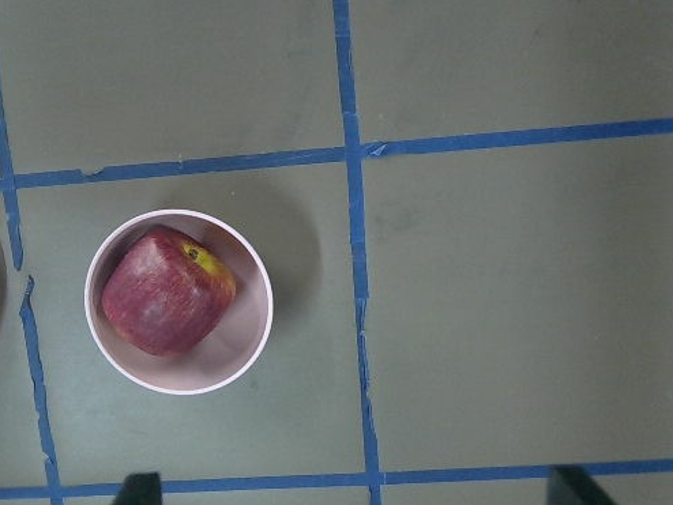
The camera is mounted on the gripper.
What is the true 3D distance from the point at column 508, row 6 to the point at column 303, row 11?
(1) 131 millimetres
(2) 69 millimetres
Answer: (1) 131 millimetres
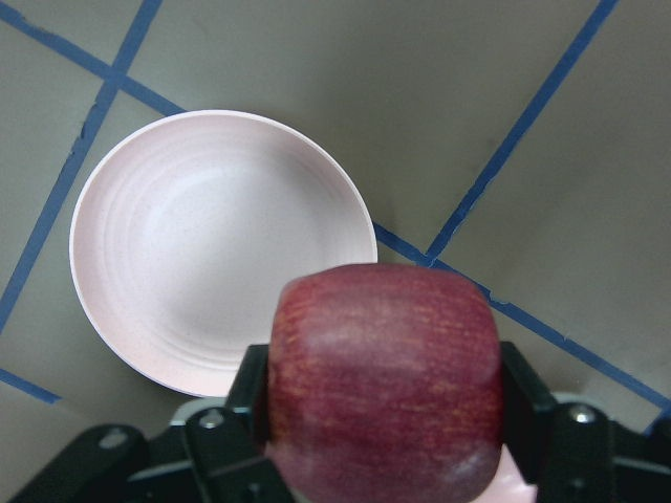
What is the true 3D distance from the point at column 268, row 173 to the point at column 163, row 439?
(1) 109 millimetres
(2) 516 millimetres
(3) 50 millimetres
(4) 237 millimetres
Answer: (4) 237 millimetres
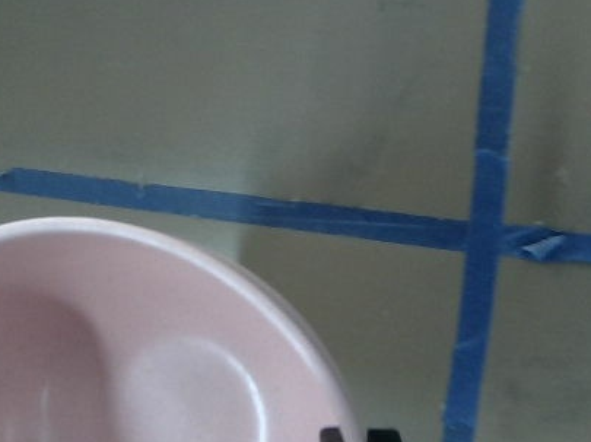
What is the true 3D distance from the point at column 505, row 439 to the point at column 590, row 267?
(1) 13 millimetres
(2) 22 millimetres
(3) 37 millimetres
(4) 62 millimetres
Answer: (4) 62 millimetres
